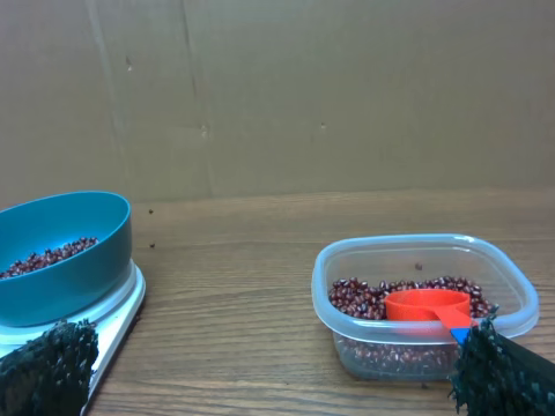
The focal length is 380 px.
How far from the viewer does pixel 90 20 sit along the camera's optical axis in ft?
1.790

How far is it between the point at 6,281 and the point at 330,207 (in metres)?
0.412

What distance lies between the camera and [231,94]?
57.4 cm

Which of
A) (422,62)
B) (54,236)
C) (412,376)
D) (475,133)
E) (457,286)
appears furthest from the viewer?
(475,133)

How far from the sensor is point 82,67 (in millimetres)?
575

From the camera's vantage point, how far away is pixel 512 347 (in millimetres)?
80

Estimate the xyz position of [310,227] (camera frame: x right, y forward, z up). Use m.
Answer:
(0.046, 0.523, -0.027)

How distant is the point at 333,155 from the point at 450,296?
34.7 centimetres

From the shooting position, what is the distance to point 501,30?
0.508m

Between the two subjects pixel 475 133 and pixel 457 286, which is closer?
pixel 457 286

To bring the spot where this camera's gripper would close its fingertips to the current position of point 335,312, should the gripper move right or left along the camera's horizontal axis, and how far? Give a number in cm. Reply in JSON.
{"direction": "right", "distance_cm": 4.0}

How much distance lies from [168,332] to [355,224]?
282 millimetres

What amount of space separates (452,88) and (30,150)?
69.0 centimetres

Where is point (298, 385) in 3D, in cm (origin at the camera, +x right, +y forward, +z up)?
(1.7, 29.5, -14.0)

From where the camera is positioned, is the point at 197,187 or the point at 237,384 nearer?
the point at 237,384

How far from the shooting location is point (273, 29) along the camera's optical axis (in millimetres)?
531

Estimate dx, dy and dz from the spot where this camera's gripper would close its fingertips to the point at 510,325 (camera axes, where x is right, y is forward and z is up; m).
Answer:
(0.150, 0.145, -0.042)

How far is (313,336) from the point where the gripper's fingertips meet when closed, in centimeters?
26.0

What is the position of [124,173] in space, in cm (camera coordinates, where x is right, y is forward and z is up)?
(-26.2, 64.4, 5.8)

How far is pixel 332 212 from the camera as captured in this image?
55.8cm

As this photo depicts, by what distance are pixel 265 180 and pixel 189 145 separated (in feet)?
0.452

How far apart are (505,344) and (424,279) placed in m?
0.281

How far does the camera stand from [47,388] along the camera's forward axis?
0.255 ft

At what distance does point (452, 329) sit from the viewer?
22.6 cm

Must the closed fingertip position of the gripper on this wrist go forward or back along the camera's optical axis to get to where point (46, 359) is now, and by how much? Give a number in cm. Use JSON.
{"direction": "back", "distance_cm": 1.9}

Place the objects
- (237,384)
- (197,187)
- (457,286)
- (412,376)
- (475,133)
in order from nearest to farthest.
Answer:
(412,376), (237,384), (457,286), (475,133), (197,187)

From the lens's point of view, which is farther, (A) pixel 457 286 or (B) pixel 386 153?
(B) pixel 386 153
